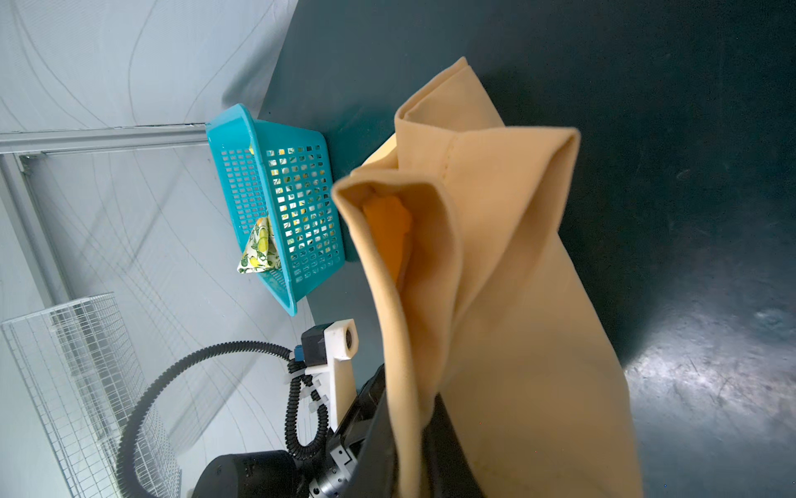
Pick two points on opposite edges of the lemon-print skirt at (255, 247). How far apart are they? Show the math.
Real size ≈ 7.7 cm
Edges: (253, 228), (259, 272)
Apparent size = √((259 − 253)² + (272 − 228)²) = 44 px
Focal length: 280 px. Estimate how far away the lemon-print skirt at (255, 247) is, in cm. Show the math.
Depth = focal length × real size / apparent size = 280 × 7.7 / 44 = 49.0 cm
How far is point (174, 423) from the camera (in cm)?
59.1
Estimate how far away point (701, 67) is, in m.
0.123
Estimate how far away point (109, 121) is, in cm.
51.3
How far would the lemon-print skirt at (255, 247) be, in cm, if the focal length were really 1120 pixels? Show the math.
Depth = focal length × real size / apparent size = 1120 × 7.7 / 44 = 196.0 cm
